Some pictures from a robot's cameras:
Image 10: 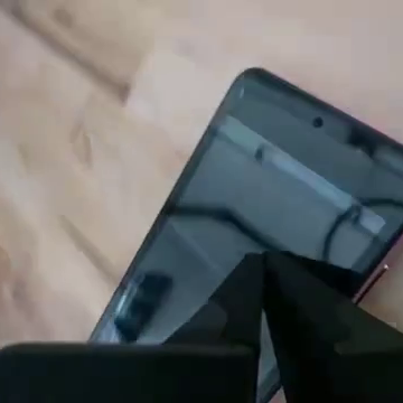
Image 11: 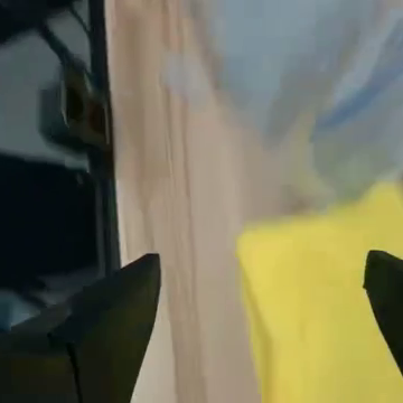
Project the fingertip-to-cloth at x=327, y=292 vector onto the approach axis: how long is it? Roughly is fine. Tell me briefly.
8 centimetres forward.
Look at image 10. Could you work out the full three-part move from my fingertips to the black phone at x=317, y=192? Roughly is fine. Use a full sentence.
You'd move 2 centimetres to the right, 2 centimetres up and 0 centimetres forward.
